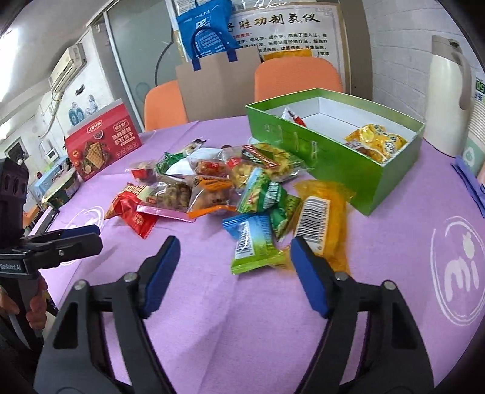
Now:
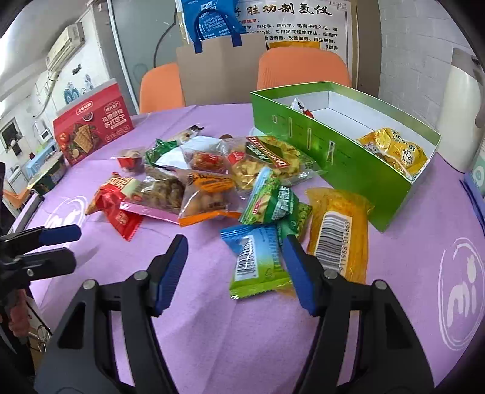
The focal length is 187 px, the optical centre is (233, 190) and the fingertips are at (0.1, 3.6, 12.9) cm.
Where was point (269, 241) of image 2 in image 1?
[261, 225]
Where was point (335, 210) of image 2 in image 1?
[316, 195]
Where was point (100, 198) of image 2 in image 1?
[118, 203]
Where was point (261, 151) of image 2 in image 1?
[255, 156]
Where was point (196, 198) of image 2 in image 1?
[201, 196]
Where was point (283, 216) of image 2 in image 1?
[273, 205]
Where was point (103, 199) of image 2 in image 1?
[121, 204]
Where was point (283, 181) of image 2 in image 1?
[274, 179]
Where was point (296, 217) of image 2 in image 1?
[284, 205]
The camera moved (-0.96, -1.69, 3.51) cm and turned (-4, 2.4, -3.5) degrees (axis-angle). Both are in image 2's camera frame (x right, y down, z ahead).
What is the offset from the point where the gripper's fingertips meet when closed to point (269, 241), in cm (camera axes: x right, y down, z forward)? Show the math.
Match in image 1: (261, 225)
Lens distortion: small
Corrected for the turn = (261, 225) rotated by (4, -2.4, 3.5) degrees = (251, 213)
Shift in y = 213 − 241 = -28 px
Pixels from centre = 213 − 190 = 23 px
Depth = (focal length × move down − pixels from centre × move ahead) ÷ shift = (187 × (-1.69) − 23 × 3.51) ÷ (-28) = (-316.03 − 80.73) ÷ (-28) = -396.76 ÷ (-28) = 14.2 cm
Right of the camera = (x − centre x) × depth ÷ focal length = (269 − 233) × 14.2 ÷ 187 = 2.7 cm
Down from the camera = (y − centre y) × depth ÷ focal length = (241 − 190) × 14.2 ÷ 187 = 3.9 cm
Offset = (right, down, depth) − fingertips = (2.7, 3.9, 14.2) − (0.1, 3.6, 12.9) = (2.6, 0.3, 1.3) cm
Between the fingers? maybe
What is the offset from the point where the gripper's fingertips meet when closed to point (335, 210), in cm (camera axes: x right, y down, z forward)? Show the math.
Match in image 1: (316, 195)
Lens distortion: too large to triangulate
Estimated depth ≈ 12.5 cm
Right of the camera ≈ 7.6 cm
Down from the camera ≈ 1.5 cm
Offset = (right, down, depth) − fingertips = (7.6, 1.5, 12.5) − (0.1, 3.6, 12.9) = (7.5, -2.1, -0.4) cm
Between the fingers? no
